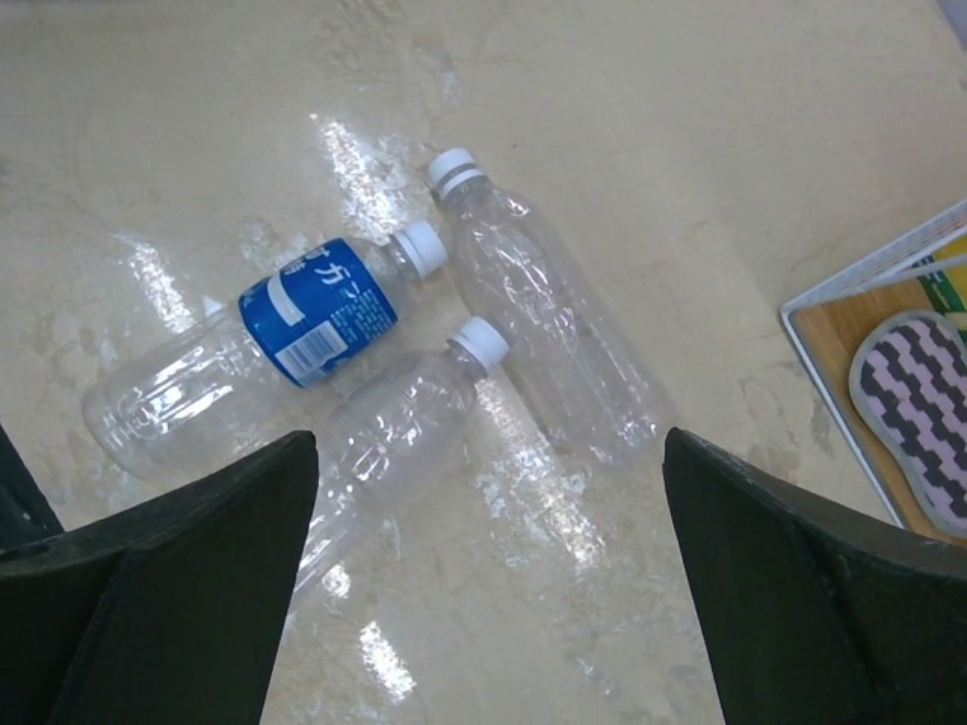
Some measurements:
What depth does the camera see the bottle at column 216, row 393 at? Measure in cm.
31.7

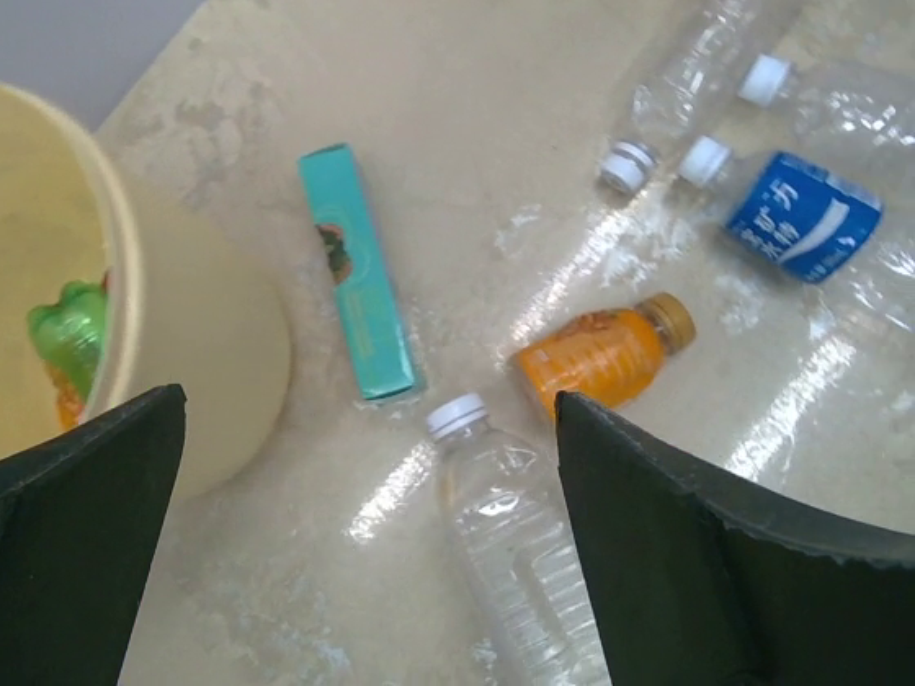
What depth does the camera see the teal box at? Measure in cm.
43.5

